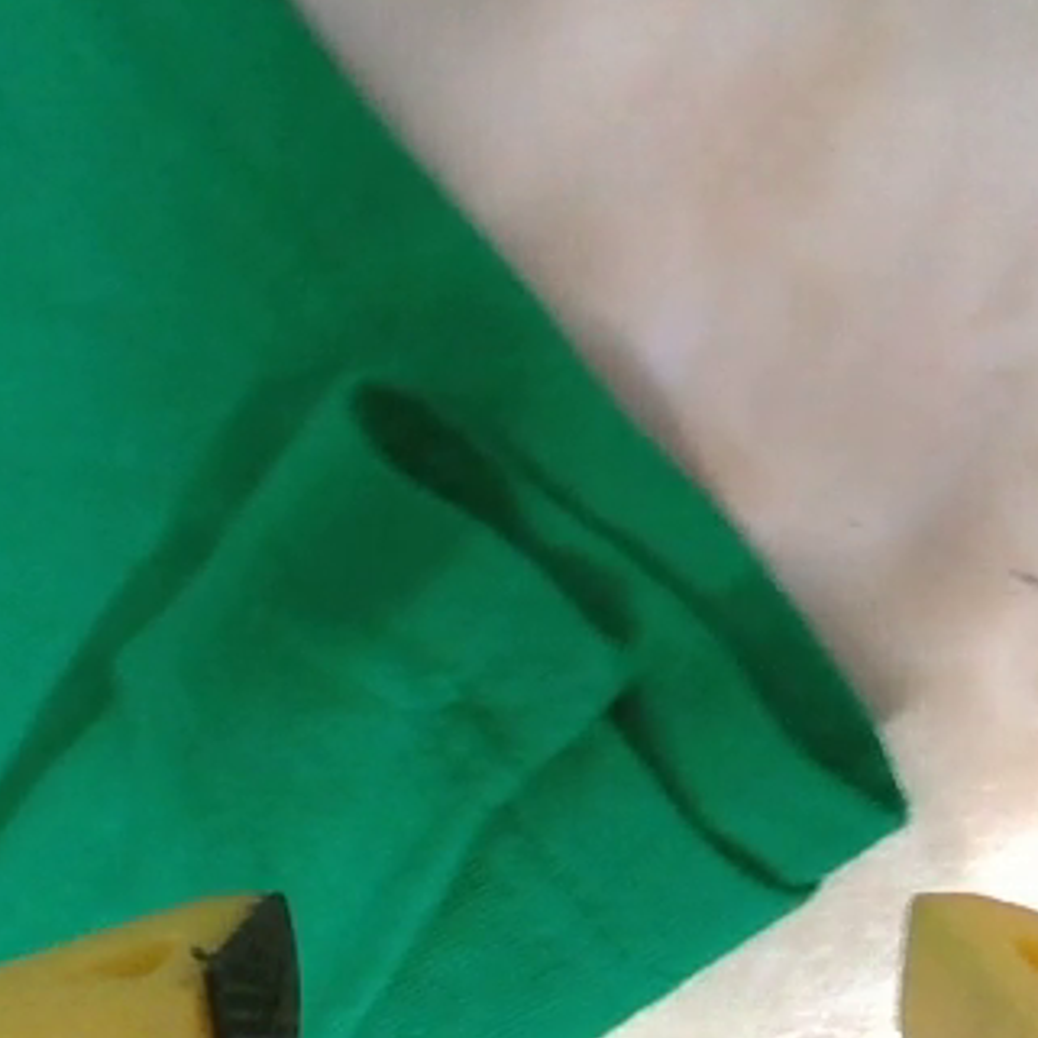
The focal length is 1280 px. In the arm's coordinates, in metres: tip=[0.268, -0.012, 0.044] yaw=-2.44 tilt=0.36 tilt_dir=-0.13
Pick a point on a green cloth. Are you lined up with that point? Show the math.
Green cloth: pixel (95, 519)
Where the gripper would land: (673, 784)
Error right in the picture ≈ -0.064 m
Error up in the picture ≈ 0.022 m
Picture right, in the arm's axes = (cos(yaw), sin(yaw)) = (cos(-2.44), sin(-2.44)) = (-0.764, -0.645)
Picture up, in the arm's axes = (-sin(yaw), cos(yaw)) = (0.645, -0.764)
Move = error right × picture right + error up × picture up = -0.064 × (-0.764, -0.645) + 0.022 × (0.645, -0.764) = (0.063, 0.024) m
Target = tip + move = (0.268, -0.012) + (0.063, 0.024) = (0.331, 0.012) m
Length of the move = √(0.063² + 0.024²) = 0.067 m
Lined up (within 0.02 m)? 0.067 ≥ 0.02, so no
